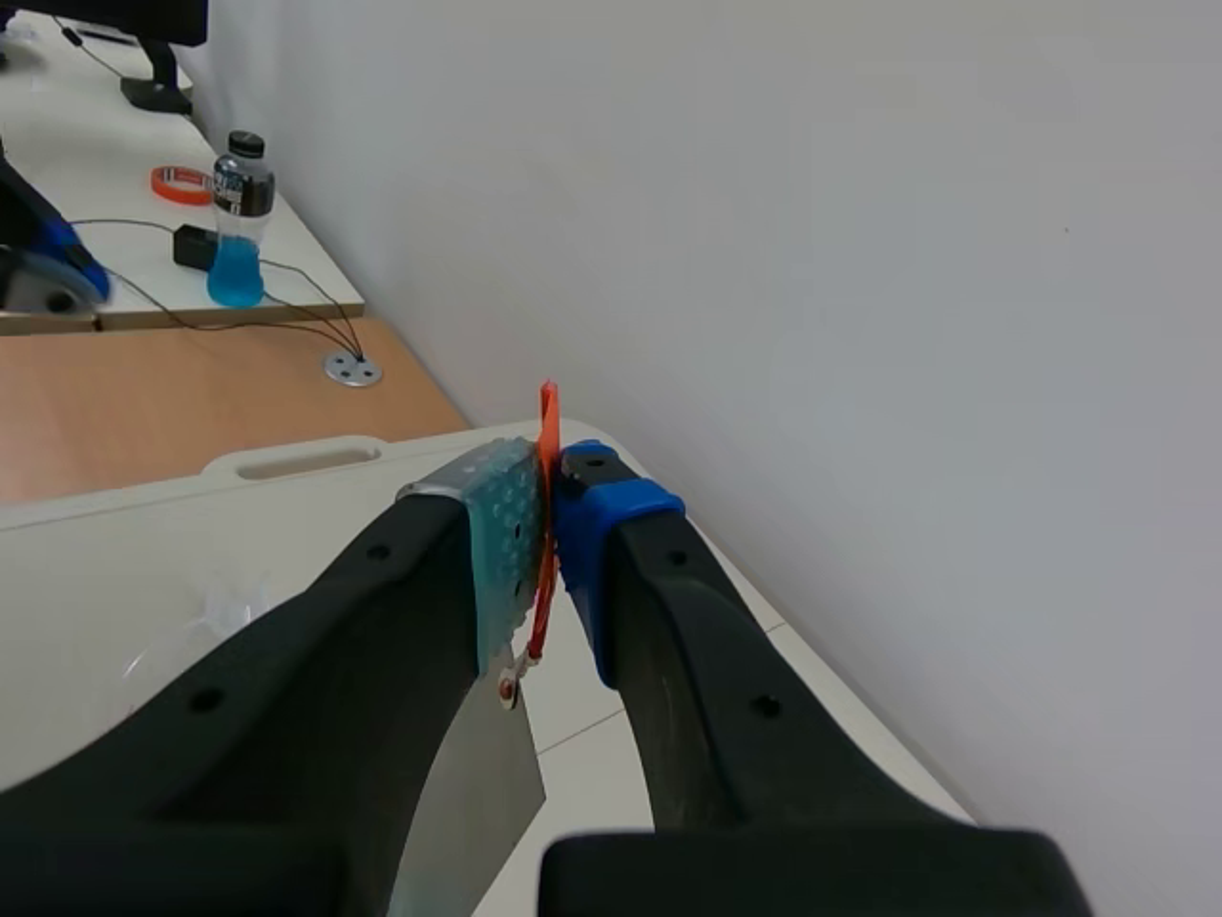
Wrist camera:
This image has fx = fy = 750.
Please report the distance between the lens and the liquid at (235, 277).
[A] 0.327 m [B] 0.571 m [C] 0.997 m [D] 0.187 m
[C]
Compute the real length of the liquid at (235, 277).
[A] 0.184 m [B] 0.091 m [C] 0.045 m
[B]
